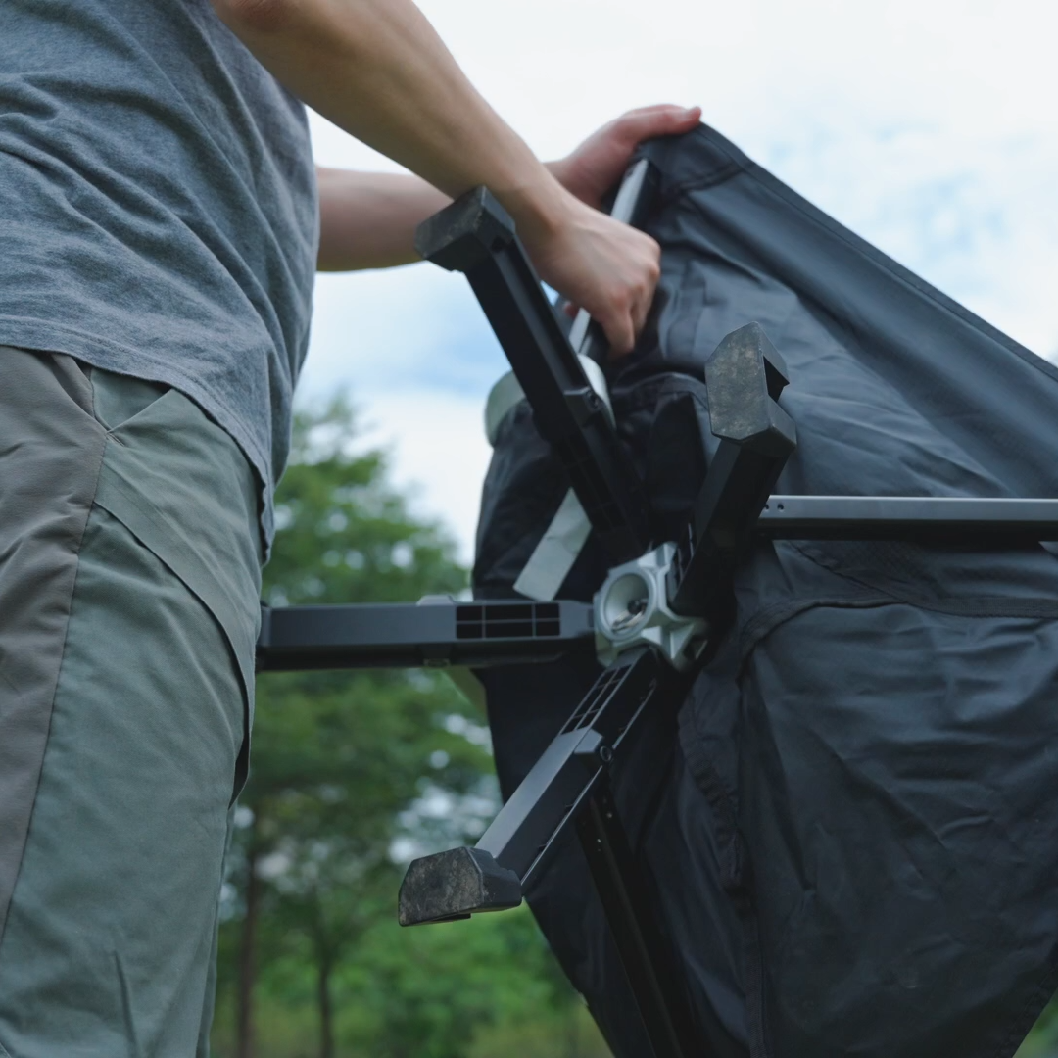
Operator: How much distance separates the camera from the folded black fabric? Answer in metres.
Robot: 1.240
Operator: Which is closest to the camera between point (x=640, y=858) and point (x=140, y=212)?
Robot: point (x=140, y=212)
Operator: Tell me the distance between the camera and the black plastic foot cap seen at (x=456, y=888). Answer in metres.
Robot: 1.101
Operator: Depth reading at point (x=5, y=606)? Answer in metres.
Robot: 0.931
Operator: Please compute the straight-line distance between the folded black fabric seen at (x=894, y=663) and point (x=640, y=858). Answer in metres.
Robot: 0.297
Operator: How far is point (x=125, y=620) from me, looking through this camera? Answer in metres.
Robot: 0.962
